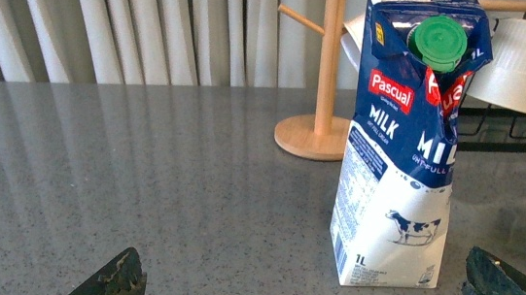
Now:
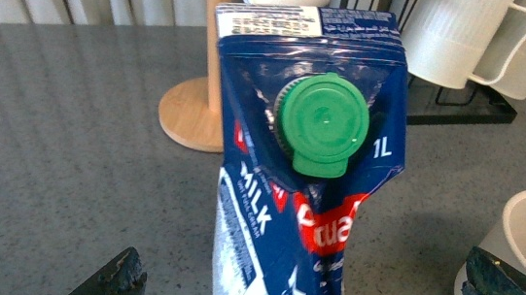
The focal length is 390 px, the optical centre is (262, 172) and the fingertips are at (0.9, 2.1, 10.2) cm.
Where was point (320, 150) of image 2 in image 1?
[438, 55]
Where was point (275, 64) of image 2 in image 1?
[407, 16]
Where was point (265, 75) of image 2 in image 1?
[401, 20]
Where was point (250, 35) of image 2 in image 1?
[392, 1]
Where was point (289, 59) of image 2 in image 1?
[415, 13]
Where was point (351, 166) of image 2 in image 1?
[457, 66]
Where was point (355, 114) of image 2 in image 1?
[458, 37]
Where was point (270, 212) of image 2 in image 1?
[398, 121]
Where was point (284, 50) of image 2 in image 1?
[412, 9]
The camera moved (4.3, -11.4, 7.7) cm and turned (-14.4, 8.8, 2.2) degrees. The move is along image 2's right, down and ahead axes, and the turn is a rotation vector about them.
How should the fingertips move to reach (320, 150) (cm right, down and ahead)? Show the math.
In image 1: (438, 55)
Lens distortion: small
Corrected for the turn = (438, 55) rotated by (14.4, -8.8, -2.2) degrees = (379, -59)
Parallax in y = -59 - 150 = -209 px
Pixels from centre = -59 - 172 = -231 px
Depth = (focal length * move down - pixels from centre * move ahead) / parallax = (390 * (-11.4) - (-231) * 7.7) / (-209) = (-4446 - (-1778.7)) / (-209) = -2667.3 / (-209) = 12.8 cm
Right of the camera = (x - centre x) * depth / focal length = (320 - 262) * 12.8 / 390 = 1.9 cm
Down from the camera = (y - centre y) * depth / focal length = (150 - 172) * 12.8 / 390 = -0.7 cm
From the fingertips = (right, down, depth) - fingertips = (1.9, -0.7, 12.8) - (0.9, 2.1, 10.2) = (1.0, -2.8, 2.6) cm
If I closed now, would that point be between the fingertips? no
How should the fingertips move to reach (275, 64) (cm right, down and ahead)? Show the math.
In image 1: (407, 16)
Lens distortion: small
Corrected for the turn = (407, 16) rotated by (14.4, -8.8, -2.2) degrees = (349, -108)
Parallax in y = -108 - 64 = -172 px
Pixels from centre = -108 - 172 = -280 px
Depth = (focal length * move down - pixels from centre * move ahead) / parallax = (390 * (-11.4) - (-280) * 7.7) / (-172) = (-4446 - (-2156)) / (-172) = -2290 / (-172) = 13.3 cm
Right of the camera = (x - centre x) * depth / focal length = (275 - 262) * 13.3 / 390 = 0.4 cm
Down from the camera = (y - centre y) * depth / focal length = (64 - 172) * 13.3 / 390 = -3.7 cm
From the fingertips = (right, down, depth) - fingertips = (0.4, -3.7, 13.3) - (0.9, 2.1, 10.2) = (-0.5, -5.8, 3.1) cm
If I closed now, would that point be between the fingertips? no
